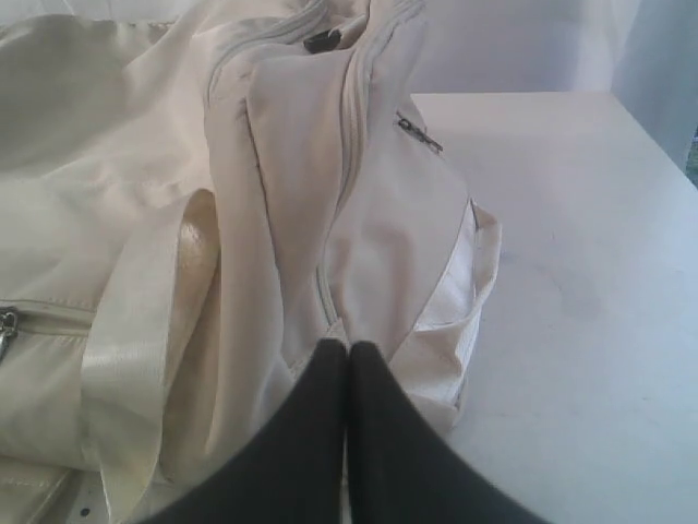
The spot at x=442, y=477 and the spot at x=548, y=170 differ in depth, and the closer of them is the spot at x=442, y=477.
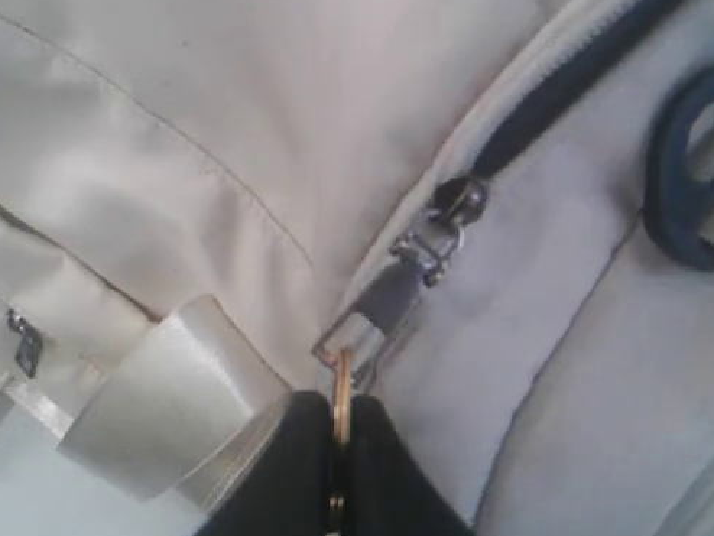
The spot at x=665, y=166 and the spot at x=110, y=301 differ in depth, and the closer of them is the spot at x=665, y=166.
